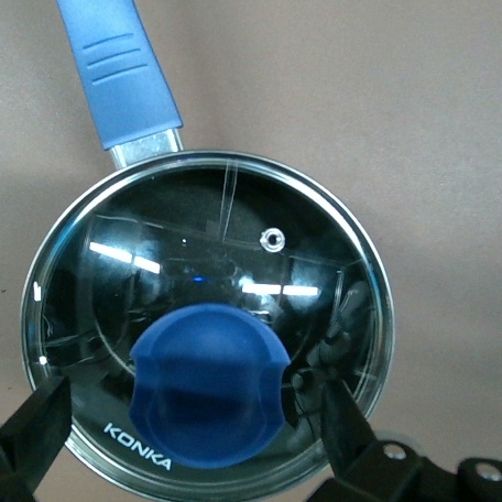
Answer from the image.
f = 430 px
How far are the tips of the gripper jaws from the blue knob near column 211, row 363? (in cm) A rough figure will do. roughly 2cm
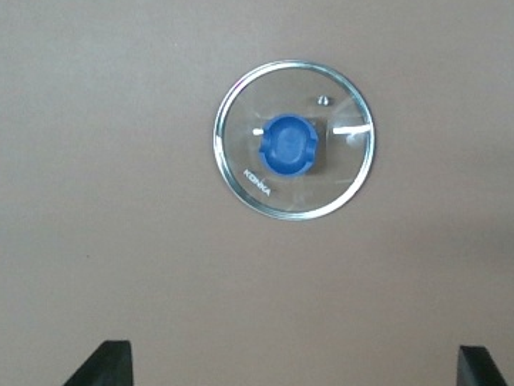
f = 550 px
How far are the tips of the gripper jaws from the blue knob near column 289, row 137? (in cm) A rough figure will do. roughly 39cm
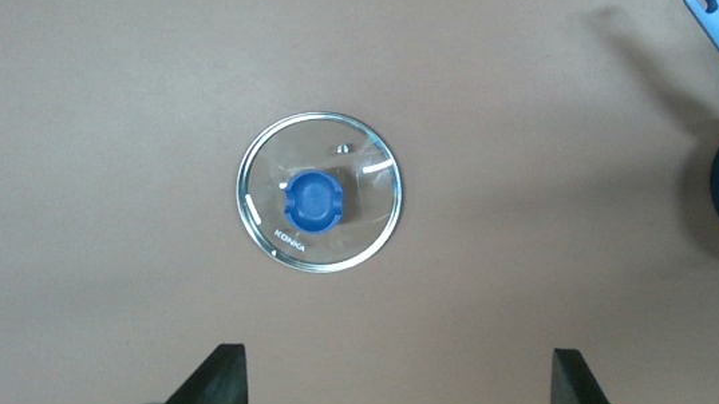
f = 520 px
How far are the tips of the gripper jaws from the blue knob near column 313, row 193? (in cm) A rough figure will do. roughly 35cm
